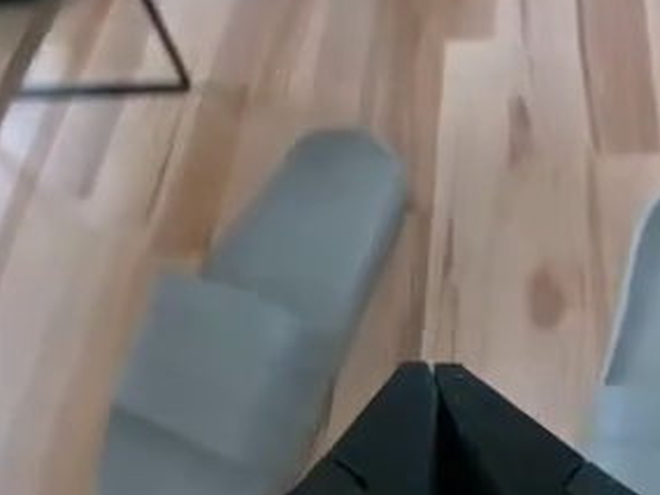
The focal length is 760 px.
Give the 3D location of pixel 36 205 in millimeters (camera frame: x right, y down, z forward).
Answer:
(-195, -27, 514)

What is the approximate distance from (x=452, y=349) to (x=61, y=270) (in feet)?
0.820

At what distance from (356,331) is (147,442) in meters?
0.121

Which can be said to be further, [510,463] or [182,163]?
[182,163]

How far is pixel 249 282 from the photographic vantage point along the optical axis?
411mm

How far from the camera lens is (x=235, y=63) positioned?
552 mm

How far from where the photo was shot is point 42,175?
20.80 inches

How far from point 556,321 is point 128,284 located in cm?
25.2

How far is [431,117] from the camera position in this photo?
0.486 meters

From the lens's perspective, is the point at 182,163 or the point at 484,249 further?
the point at 182,163

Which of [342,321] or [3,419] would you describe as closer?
[342,321]

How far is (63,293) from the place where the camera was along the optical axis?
1.539ft

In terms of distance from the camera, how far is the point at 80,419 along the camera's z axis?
42.0 centimetres

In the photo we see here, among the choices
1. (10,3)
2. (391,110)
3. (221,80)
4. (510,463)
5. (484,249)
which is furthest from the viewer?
(221,80)

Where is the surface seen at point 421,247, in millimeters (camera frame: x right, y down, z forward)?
(53, 0, 433)

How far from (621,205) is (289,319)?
0.204 m

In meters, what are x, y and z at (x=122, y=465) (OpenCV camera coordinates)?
(-0.103, 0.109, 0.376)

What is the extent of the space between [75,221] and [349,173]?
0.190 metres

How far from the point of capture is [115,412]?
0.380 meters

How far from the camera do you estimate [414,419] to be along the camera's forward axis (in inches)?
3.26

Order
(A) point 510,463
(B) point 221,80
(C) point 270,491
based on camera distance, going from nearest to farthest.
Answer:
(A) point 510,463 < (C) point 270,491 < (B) point 221,80

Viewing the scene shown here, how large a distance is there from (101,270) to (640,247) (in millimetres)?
315

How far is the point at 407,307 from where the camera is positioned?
1.357 feet
